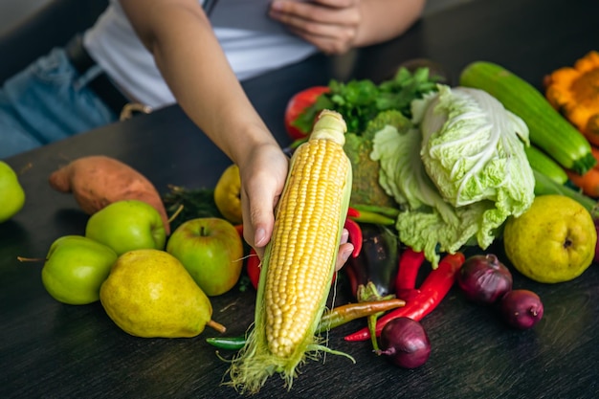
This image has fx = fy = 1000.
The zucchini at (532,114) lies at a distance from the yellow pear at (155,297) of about 0.465 metres.
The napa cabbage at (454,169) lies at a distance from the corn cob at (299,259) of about 0.199 metres.
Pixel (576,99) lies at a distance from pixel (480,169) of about 0.260 metres.
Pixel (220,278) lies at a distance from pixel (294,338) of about 0.174 metres.
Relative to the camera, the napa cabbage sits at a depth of 0.897 metres.
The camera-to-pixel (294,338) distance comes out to 0.751 metres.
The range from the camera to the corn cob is 0.775 metres.
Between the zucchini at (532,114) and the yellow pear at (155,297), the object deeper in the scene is the zucchini.
